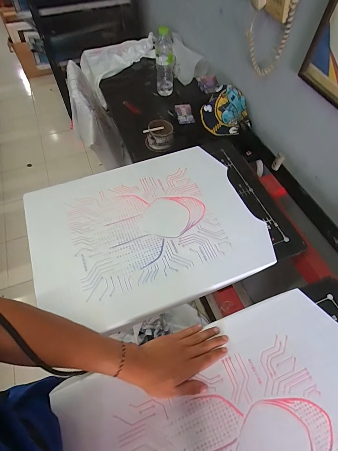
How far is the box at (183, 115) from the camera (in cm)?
98.4
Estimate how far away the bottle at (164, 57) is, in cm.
98.1
